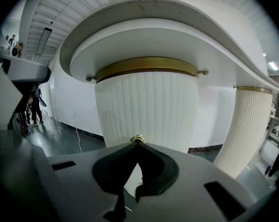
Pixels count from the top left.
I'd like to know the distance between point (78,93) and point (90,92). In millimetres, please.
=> Somewhere around 311 millimetres.
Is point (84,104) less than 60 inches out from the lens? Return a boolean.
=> true
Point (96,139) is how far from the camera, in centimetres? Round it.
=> 95 centimetres, roughly.
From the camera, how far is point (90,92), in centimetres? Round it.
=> Close to 79 centimetres.
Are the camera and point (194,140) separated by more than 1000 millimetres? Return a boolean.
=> false
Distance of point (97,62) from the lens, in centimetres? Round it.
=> 11 centimetres, roughly.
